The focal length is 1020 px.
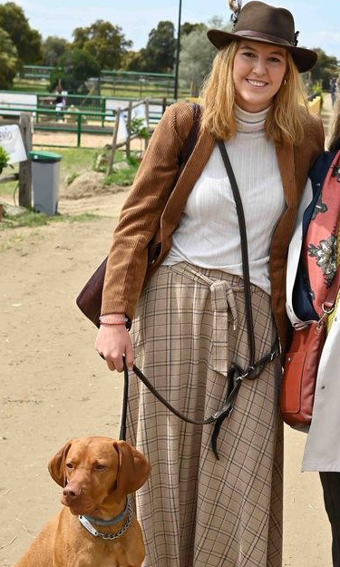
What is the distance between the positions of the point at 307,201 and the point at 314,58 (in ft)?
1.65

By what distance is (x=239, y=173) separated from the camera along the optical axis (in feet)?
11.1

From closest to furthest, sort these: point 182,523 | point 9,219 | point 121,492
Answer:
point 121,492
point 182,523
point 9,219

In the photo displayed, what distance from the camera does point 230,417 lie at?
3.44m

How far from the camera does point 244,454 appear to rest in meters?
3.44

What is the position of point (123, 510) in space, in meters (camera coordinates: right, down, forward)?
(-0.14, 0.68, 3.07)

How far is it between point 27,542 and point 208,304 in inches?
64.7

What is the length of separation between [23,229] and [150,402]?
1006cm

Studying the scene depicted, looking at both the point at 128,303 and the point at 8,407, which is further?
the point at 8,407

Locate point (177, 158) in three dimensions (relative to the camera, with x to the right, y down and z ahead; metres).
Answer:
(0.02, -0.41, 3.42)

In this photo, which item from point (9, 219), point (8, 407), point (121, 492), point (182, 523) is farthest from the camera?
point (9, 219)

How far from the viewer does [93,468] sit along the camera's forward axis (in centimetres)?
294

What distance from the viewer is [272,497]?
356cm

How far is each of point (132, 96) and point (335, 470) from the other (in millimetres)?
43724

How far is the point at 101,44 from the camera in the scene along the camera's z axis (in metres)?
70.2

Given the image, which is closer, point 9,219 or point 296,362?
point 296,362

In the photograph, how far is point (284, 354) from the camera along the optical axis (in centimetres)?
349

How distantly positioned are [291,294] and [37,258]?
8101 millimetres

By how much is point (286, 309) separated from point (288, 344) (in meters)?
0.16

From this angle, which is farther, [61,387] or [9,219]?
[9,219]

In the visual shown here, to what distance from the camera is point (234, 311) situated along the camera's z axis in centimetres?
339

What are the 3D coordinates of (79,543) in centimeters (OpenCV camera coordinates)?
(-27, 77, 301)

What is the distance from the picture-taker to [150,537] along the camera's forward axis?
351 centimetres
